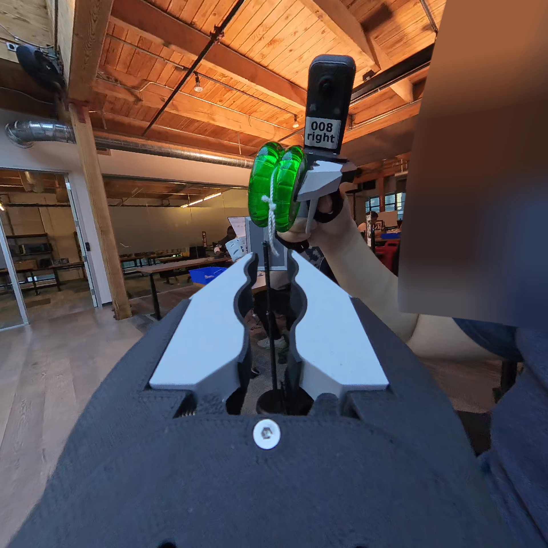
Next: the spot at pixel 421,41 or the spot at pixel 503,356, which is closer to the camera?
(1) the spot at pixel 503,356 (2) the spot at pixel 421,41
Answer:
(1)
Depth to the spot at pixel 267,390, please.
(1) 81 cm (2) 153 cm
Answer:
(2)
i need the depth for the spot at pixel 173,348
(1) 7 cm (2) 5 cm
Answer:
(1)
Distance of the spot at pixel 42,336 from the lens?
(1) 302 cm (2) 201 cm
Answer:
(1)
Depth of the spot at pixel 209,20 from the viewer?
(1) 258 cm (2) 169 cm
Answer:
(1)
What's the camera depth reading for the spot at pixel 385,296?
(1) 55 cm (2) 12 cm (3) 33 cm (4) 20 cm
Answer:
(3)
